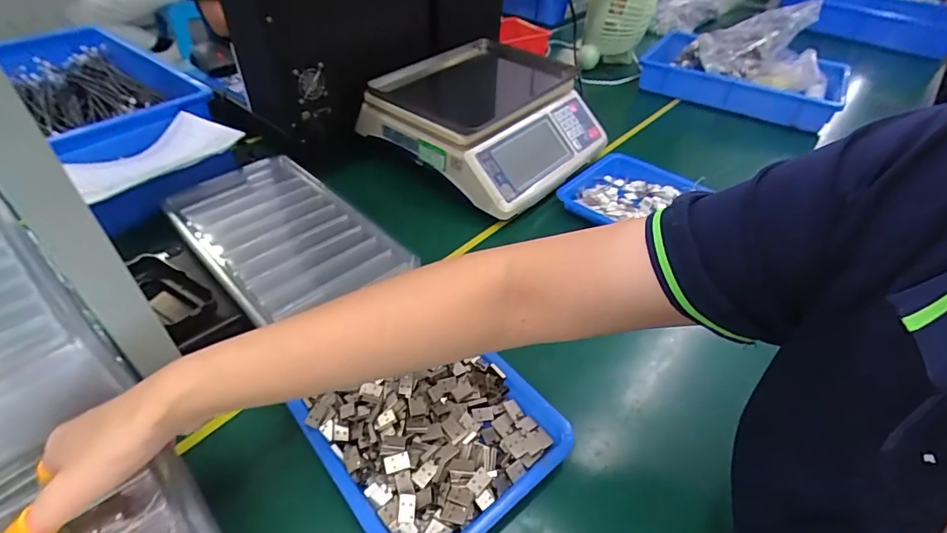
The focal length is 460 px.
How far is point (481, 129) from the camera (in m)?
0.679
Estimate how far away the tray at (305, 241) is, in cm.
54.5
